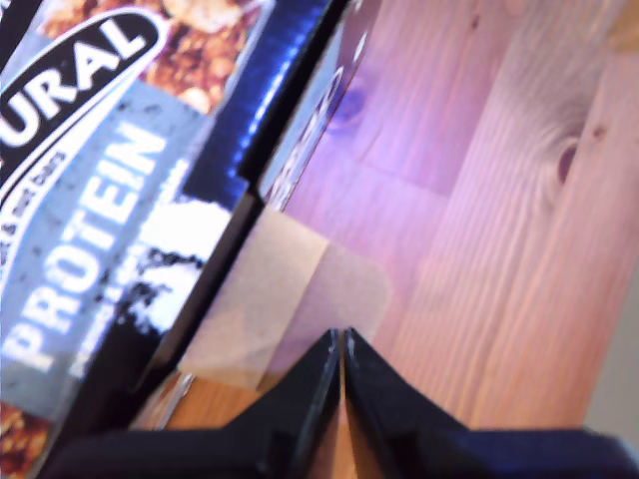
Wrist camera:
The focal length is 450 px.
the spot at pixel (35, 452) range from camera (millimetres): 90
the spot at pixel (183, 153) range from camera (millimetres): 95
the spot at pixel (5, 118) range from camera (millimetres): 92
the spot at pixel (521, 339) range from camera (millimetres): 189
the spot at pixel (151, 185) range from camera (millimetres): 94
